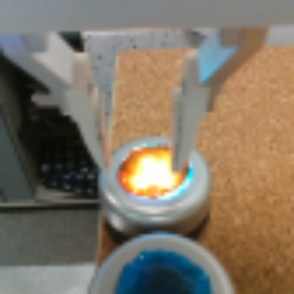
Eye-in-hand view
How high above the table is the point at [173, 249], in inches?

It's 1.6 in up.

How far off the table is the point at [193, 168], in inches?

Its height is 1.5 in.

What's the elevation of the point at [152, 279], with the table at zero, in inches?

Its height is 1.7 in.

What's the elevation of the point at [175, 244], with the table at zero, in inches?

It's 1.5 in up.

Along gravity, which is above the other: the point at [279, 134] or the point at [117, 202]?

The point at [117, 202] is higher.

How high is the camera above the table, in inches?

It's 7.8 in up.

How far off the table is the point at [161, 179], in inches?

It's 1.6 in up.

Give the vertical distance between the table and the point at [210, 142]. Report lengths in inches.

Its height is 0.0 in.

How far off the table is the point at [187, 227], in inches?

It's 0.9 in up.

